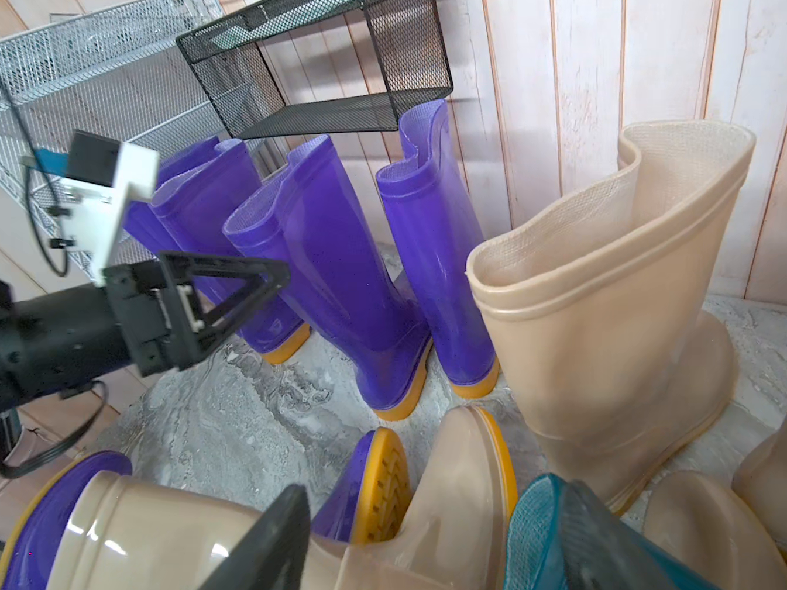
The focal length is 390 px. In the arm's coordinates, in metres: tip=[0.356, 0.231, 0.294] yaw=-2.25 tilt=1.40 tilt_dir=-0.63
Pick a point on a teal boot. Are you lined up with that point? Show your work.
Teal boot: pixel (533, 537)
Where the gripper would land if lowered vertically: below the image
Offset right in the image ~ 0.015 m
Offset up in the image ~ 0.028 m
Image right, in the arm's axes = (cos(yaw), sin(yaw)) = (cos(-2.25), sin(-2.25)) = (-0.628, -0.778)
Image up, in the arm's axes = (-sin(yaw), cos(yaw)) = (0.778, -0.628)
Move = offset right * image right + offset up * image up = 0.015 * (-0.628, -0.778) + 0.028 * (0.778, -0.628) = (0.012, -0.029) m
Goal = tip + move = (0.356, 0.231) + (0.012, -0.029) = (0.368, 0.202) m
Length of the move = sqrt(0.012**2 + (-0.029)**2) = 0.031 m
Lined up (within 0.02 m)? 0.031 >= 0.02, so no
